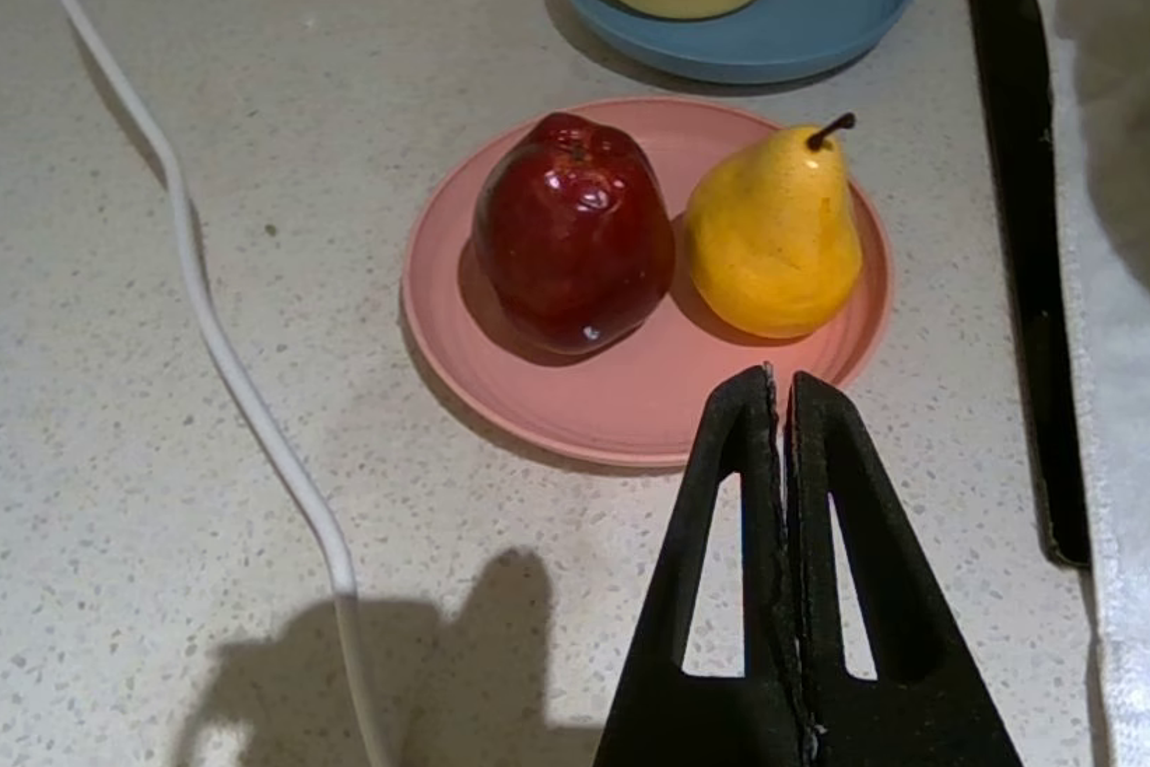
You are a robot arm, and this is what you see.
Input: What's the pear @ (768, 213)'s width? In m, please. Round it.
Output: 0.06 metres.
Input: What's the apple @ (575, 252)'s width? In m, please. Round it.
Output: 0.07 metres.
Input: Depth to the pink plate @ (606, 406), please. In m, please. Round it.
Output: 0.34 metres.
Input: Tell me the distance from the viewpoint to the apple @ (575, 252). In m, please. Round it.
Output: 0.31 metres.
